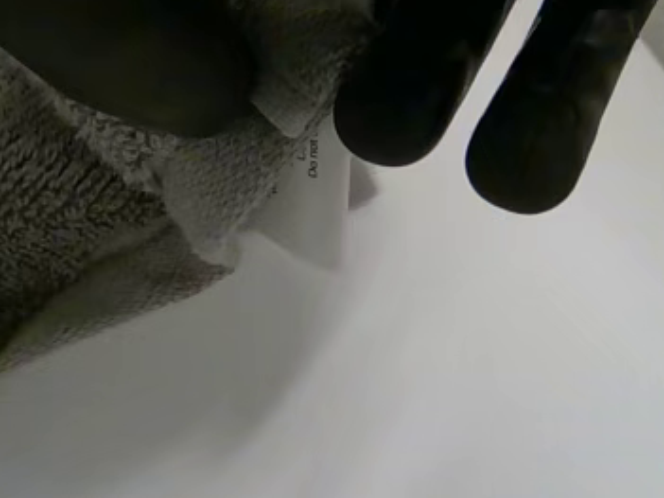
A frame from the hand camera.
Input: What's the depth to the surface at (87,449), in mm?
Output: approx. 181 mm
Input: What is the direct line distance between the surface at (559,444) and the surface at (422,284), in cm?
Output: approx. 7.9 cm
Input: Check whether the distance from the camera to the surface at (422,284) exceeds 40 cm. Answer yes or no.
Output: no
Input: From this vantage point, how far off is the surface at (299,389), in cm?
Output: approx. 22.7 cm
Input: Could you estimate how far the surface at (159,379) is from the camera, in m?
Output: approx. 0.200 m
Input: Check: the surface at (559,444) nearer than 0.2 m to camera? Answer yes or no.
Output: no
